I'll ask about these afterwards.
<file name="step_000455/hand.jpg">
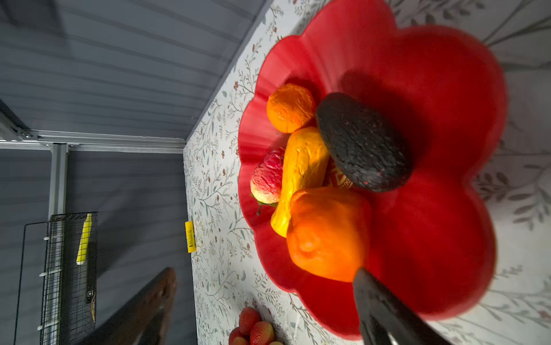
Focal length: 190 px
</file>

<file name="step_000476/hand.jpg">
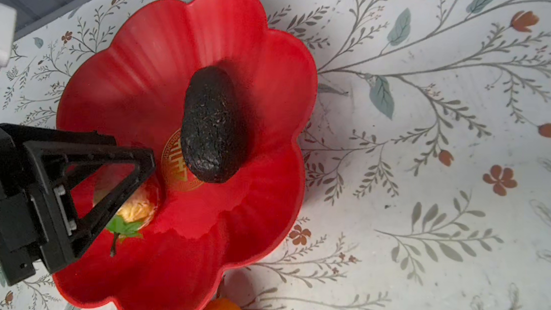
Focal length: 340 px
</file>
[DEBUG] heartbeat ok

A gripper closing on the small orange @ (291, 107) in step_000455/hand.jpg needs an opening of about 0.051 m.
